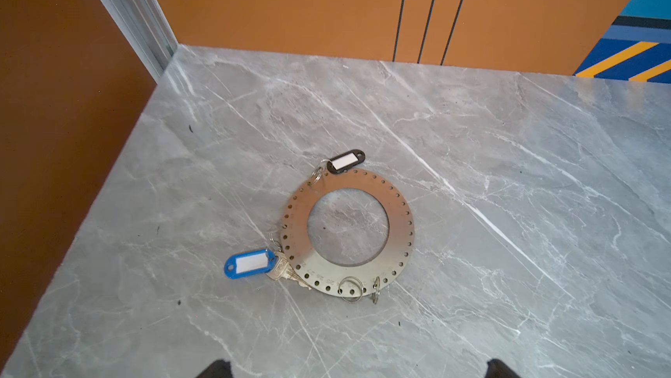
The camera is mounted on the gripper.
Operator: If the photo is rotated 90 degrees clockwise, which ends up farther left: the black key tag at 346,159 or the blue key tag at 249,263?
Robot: the blue key tag
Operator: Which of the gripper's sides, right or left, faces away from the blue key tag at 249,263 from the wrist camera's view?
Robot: right
